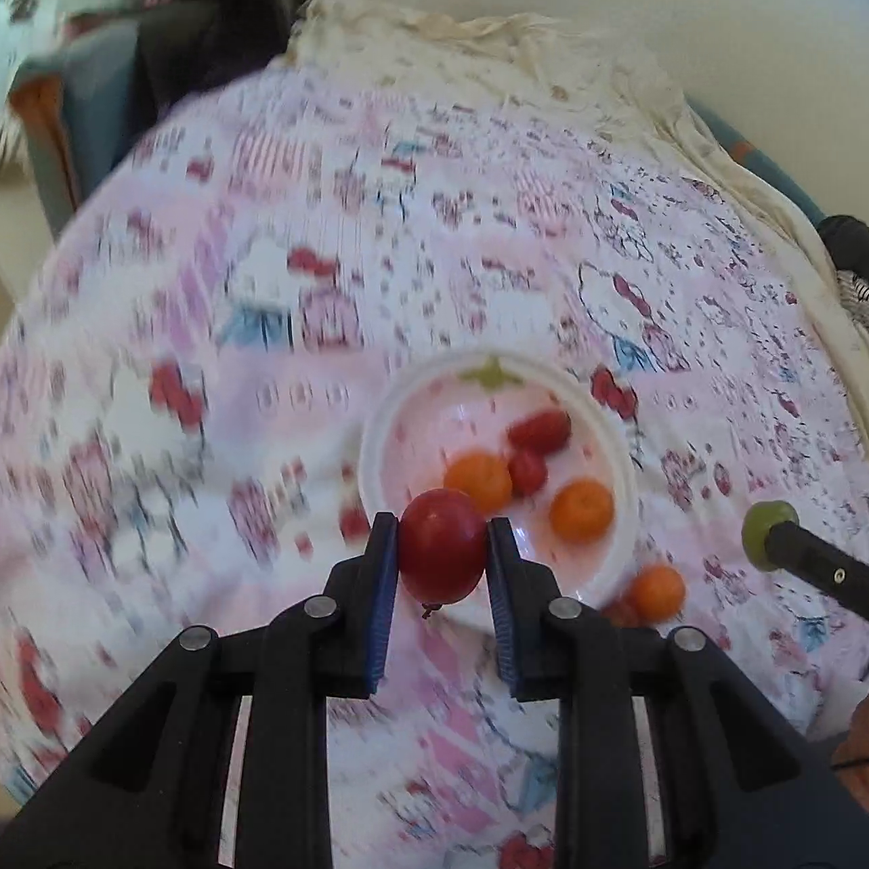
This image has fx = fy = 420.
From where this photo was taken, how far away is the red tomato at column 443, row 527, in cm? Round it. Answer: 11 centimetres
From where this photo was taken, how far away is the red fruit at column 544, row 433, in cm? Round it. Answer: 28 centimetres
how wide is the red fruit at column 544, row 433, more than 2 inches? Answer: no
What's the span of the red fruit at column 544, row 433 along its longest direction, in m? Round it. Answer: 0.04 metres
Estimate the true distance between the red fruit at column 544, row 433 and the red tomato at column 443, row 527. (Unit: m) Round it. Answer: 0.19 metres
